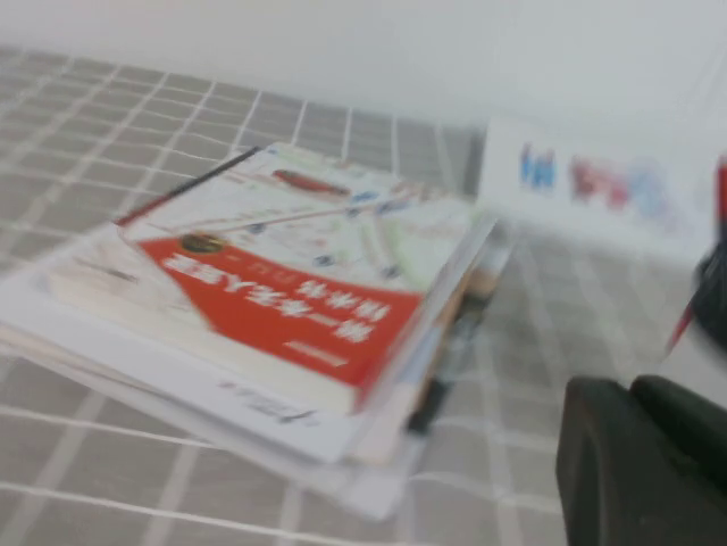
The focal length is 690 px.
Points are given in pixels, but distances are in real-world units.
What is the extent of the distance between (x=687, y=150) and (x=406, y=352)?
1.852ft

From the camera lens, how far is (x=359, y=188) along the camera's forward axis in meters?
0.496

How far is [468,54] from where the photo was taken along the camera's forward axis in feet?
2.393

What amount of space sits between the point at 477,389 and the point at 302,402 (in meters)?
0.108

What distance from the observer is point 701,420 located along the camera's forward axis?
9.4cm

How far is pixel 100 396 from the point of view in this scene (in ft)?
1.049

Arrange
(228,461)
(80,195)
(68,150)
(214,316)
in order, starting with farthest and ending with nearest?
(68,150) → (80,195) → (214,316) → (228,461)

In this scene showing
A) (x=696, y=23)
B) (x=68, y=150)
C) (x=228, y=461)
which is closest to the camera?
(x=228, y=461)

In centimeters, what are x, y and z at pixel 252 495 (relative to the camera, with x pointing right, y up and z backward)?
(-4.3, -8.9, -28.8)

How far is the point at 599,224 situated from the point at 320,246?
277 mm

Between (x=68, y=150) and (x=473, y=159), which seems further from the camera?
(x=473, y=159)

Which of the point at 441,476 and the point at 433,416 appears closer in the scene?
the point at 441,476

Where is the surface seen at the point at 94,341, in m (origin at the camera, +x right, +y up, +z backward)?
(-0.123, -0.028, -0.327)

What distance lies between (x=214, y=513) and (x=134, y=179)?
313mm

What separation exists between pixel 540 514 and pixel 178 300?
197mm

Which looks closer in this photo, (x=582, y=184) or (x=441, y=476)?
(x=441, y=476)

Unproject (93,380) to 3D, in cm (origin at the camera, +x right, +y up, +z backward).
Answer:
(-12.2, -4.6, -32.3)

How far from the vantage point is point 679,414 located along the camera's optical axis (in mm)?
96

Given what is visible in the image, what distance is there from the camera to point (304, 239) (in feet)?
1.367

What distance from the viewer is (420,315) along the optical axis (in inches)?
15.29

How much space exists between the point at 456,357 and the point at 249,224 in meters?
0.148

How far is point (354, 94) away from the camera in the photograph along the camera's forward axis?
0.756 metres

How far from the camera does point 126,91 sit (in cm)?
67.5
